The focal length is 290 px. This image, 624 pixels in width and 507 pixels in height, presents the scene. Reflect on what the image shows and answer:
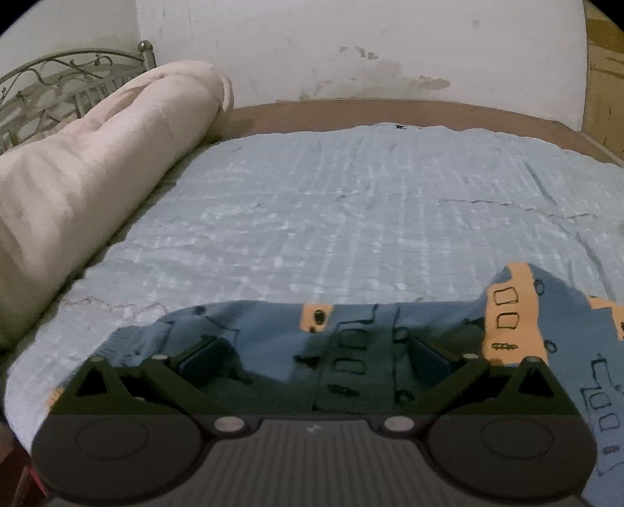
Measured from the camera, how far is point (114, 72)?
946mm

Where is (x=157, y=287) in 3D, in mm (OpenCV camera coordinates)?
(-141, 15, 232)

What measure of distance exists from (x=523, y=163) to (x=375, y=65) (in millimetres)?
1009

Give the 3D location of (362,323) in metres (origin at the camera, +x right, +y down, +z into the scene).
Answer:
(0.026, 0.029, 0.156)

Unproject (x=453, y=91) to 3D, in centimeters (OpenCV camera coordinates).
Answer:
(61.3, -79.1, 99.2)

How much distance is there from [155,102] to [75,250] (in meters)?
0.32

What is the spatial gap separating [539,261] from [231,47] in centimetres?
152.0

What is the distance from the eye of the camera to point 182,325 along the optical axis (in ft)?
0.46

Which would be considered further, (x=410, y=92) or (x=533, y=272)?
(x=410, y=92)

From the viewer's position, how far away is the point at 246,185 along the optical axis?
368mm

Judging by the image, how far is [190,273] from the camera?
0.784 feet

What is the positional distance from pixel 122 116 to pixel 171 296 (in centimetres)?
37.5

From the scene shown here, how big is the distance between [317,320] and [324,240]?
0.10m

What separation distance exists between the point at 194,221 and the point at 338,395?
269mm

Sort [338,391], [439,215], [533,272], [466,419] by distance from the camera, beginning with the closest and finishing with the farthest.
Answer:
[466,419] → [338,391] → [533,272] → [439,215]

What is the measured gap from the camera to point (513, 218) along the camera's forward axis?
0.790 feet

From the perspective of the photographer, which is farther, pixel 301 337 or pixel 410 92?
pixel 410 92

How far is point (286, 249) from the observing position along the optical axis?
24.3cm

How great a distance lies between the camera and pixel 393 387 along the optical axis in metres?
0.13

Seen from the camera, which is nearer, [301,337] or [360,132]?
[301,337]

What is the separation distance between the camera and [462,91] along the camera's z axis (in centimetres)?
97.7

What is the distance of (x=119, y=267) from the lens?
0.27 m

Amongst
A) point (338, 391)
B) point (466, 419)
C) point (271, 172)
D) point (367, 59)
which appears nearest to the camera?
point (466, 419)
